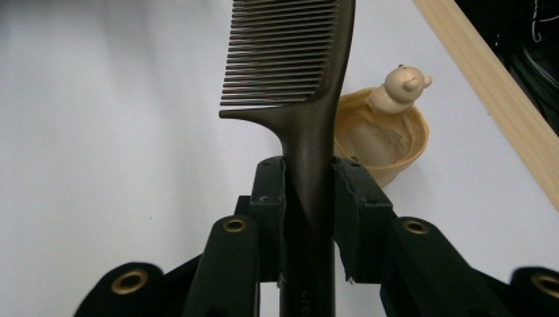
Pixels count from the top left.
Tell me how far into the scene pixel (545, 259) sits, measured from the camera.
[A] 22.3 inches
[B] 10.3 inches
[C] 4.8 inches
B
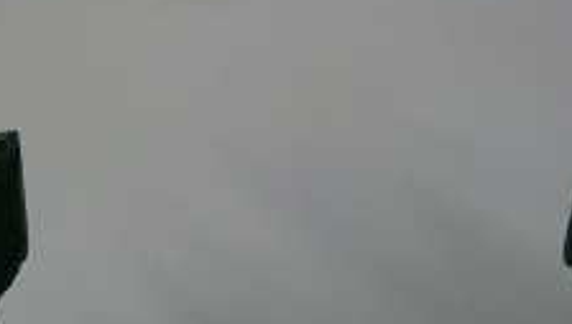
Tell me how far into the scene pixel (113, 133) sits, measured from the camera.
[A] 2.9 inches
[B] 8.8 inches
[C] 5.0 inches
B
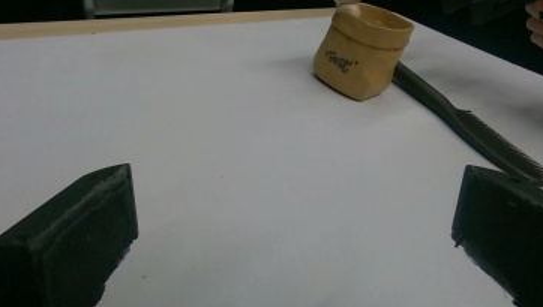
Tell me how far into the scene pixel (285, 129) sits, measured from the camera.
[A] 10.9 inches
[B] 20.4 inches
A
